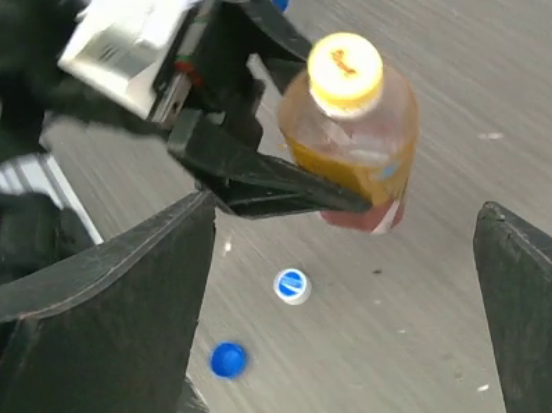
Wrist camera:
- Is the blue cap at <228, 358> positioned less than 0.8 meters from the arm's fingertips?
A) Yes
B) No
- A
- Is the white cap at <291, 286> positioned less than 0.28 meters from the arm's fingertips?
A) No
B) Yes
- A
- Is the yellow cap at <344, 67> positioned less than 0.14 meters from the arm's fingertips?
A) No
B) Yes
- B
